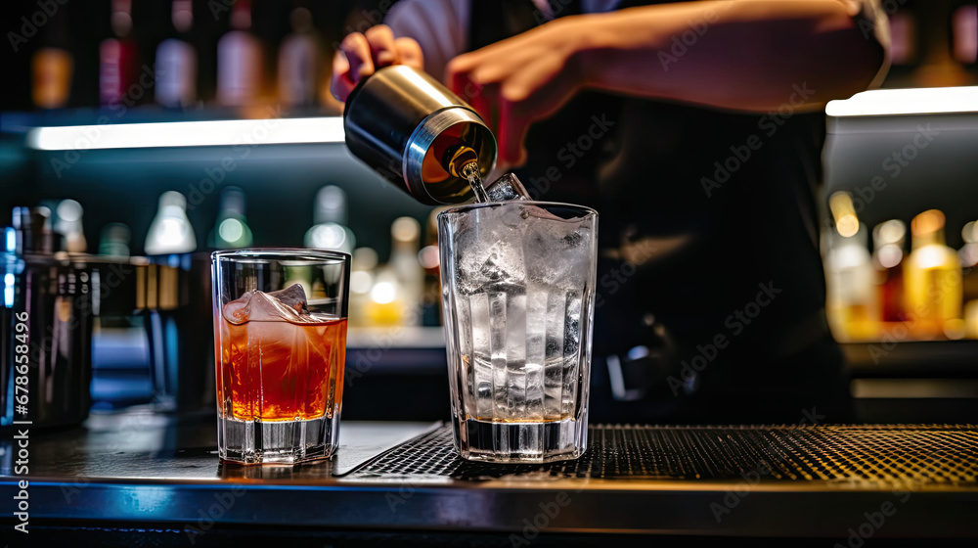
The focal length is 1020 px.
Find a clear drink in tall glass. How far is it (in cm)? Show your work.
Location: (518, 328)
Endpoints: (518, 201), (520, 461)
Span in pixels = sqrt((520 - 518)^2 + (461 - 201)^2) = 260 px
Real span ≈ 14.6 cm
Depth = focal length * real span / span in pixels = 1020 * 14.6 / 260 = 57.3 cm
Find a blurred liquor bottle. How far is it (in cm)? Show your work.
Location: (850, 274)
Endpoints: (842, 192), (856, 339)
Span in pixels = sqrt((856 - 842)^2 + (339 - 192)^2) = 148 px
Real span ≈ 23.4 cm
Depth = focal length * real span / span in pixels = 1020 * 23.4 / 148 = 161.3 cm
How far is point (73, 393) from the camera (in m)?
0.71
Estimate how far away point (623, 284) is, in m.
0.94
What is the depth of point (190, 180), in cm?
184.3
